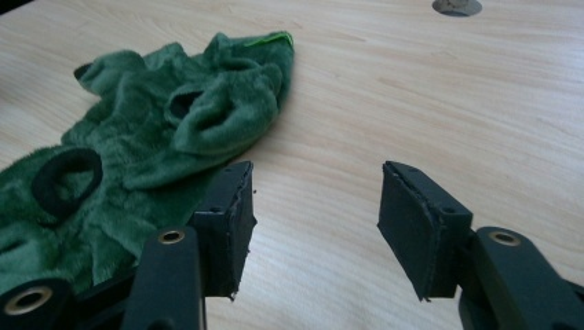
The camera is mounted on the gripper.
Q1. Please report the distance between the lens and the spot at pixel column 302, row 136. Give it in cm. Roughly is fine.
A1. 22 cm

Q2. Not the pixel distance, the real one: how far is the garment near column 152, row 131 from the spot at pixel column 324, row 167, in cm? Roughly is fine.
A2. 12 cm

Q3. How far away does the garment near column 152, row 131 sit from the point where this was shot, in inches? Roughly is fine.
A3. 8 in

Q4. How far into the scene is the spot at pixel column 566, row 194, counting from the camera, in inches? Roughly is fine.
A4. 7 in

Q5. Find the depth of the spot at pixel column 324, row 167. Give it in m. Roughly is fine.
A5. 0.20 m

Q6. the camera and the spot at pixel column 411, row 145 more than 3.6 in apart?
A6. yes

